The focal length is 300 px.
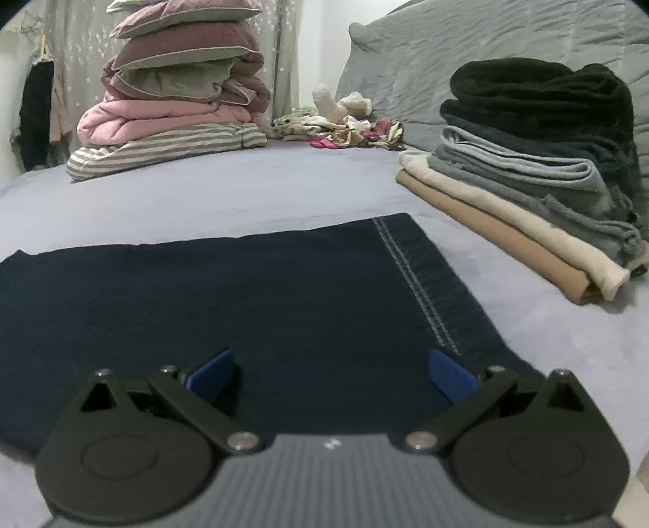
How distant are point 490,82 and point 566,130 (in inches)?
4.80

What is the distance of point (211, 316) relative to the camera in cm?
17.4

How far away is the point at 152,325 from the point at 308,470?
0.158m

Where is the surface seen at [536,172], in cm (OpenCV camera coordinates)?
(20.5, -10.5, 23.7)

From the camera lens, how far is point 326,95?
3.053ft

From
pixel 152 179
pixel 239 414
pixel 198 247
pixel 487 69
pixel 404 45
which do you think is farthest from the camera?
pixel 404 45

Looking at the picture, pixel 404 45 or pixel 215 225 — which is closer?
pixel 215 225

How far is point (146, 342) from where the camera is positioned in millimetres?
151

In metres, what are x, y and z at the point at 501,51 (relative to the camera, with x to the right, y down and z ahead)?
(0.422, -0.561, 0.498)

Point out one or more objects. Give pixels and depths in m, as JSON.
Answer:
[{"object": "grey quilted headboard", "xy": [466, 48], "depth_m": 0.608}]

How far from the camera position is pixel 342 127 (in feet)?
2.969

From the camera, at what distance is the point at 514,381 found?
0.248 feet

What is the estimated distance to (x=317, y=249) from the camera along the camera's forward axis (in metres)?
0.237

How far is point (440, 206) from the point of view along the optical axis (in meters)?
0.385

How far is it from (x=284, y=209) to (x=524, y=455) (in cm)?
35.1

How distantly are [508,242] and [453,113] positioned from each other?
0.656 feet

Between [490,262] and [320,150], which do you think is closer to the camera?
[490,262]

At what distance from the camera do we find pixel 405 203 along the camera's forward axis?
1.296 feet
